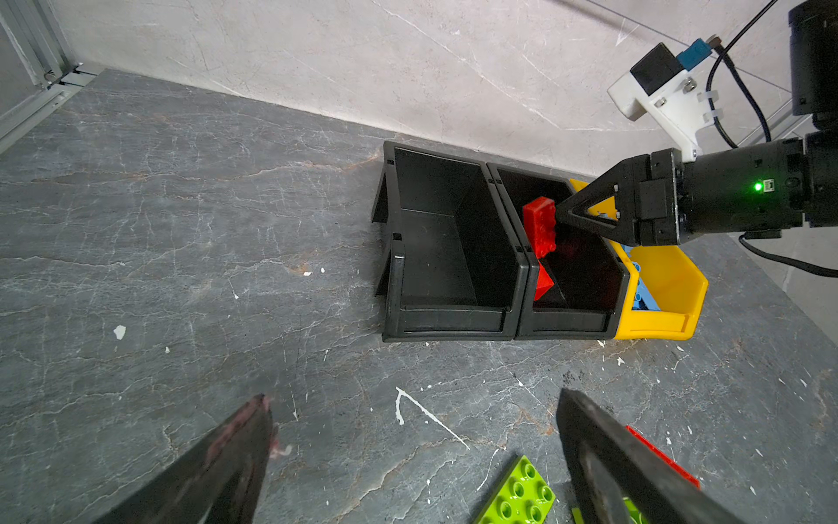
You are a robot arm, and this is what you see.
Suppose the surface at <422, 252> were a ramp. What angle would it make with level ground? 1°
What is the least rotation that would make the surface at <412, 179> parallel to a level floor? 88°
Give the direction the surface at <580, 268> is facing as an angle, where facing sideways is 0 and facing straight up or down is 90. 1°
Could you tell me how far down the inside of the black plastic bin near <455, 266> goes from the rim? 76 mm
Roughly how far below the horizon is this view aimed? 48°
